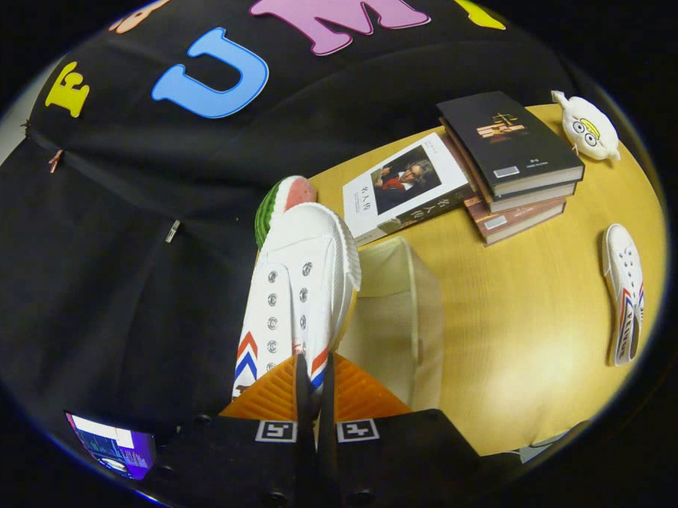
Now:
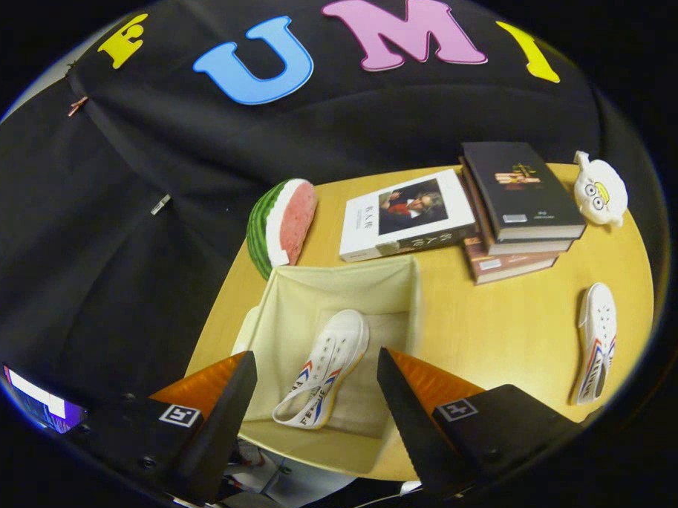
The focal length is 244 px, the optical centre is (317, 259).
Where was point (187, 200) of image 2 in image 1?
[196, 221]
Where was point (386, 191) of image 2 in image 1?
[376, 169]
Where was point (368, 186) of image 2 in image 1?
[359, 167]
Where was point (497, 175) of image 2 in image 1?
[479, 130]
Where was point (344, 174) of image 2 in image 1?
[334, 160]
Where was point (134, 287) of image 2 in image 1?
[169, 312]
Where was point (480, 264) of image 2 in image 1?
[485, 224]
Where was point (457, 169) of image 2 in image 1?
[440, 131]
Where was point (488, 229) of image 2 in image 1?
[484, 186]
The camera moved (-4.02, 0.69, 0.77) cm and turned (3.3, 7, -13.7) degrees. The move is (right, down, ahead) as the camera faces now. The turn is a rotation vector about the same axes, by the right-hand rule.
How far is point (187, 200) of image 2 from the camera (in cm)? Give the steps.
Match in image 1: (196, 221)
Lens distortion: too large to triangulate
Depth by eye ≈ 91.4 cm
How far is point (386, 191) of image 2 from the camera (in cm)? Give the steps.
Match in image 1: (376, 169)
Lens distortion: too large to triangulate
Depth by eye ≈ 52.2 cm
